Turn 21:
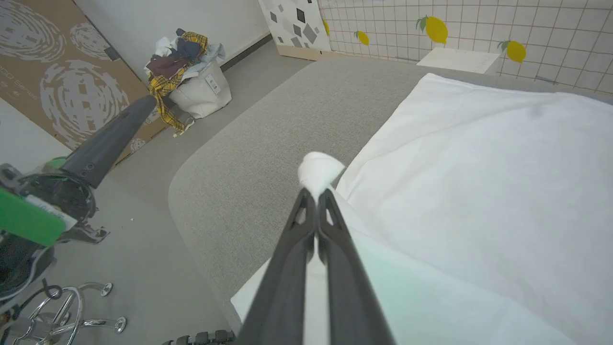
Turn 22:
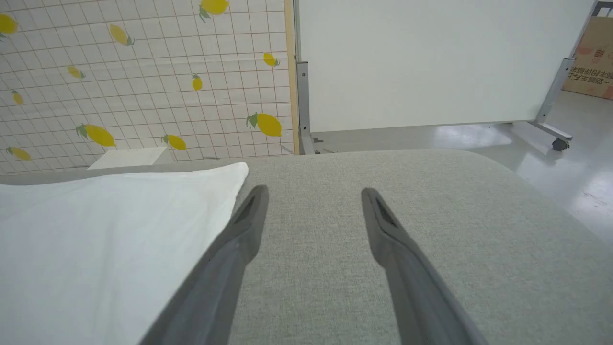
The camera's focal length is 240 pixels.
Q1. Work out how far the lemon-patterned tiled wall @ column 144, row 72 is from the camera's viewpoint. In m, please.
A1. 0.694 m

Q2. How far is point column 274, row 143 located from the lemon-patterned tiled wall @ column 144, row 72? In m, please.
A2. 0.457 m

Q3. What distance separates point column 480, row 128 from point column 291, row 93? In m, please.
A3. 1.090 m

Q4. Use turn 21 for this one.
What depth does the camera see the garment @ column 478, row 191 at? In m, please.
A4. 0.223 m

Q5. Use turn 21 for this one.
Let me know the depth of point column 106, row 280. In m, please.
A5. 0.889 m

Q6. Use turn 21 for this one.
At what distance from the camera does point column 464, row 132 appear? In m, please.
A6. 0.272 m

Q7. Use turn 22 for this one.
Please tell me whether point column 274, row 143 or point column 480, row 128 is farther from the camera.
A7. point column 480, row 128

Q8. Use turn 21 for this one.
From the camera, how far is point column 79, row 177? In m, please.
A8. 0.149 m

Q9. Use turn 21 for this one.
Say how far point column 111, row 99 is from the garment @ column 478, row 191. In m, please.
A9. 1.706 m

